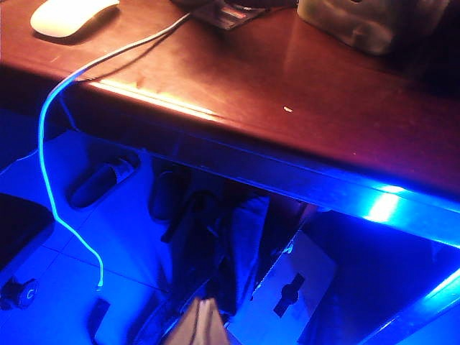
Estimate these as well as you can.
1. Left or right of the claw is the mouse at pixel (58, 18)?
left
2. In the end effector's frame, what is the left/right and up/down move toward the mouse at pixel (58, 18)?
left by 186 millimeters, up by 55 millimeters
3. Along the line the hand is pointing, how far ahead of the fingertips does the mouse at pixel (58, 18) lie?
324 millimeters
